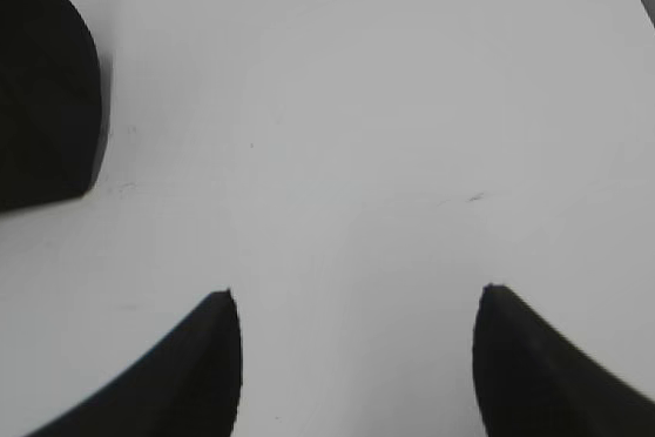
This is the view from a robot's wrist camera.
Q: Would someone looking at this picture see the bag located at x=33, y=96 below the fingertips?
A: No.
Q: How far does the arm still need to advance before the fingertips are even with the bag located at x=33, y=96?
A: Around 26.6 cm to go.
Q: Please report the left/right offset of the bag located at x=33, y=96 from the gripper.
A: For the bag located at x=33, y=96: 19.8 cm left.
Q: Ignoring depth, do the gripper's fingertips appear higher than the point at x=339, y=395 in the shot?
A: Yes.
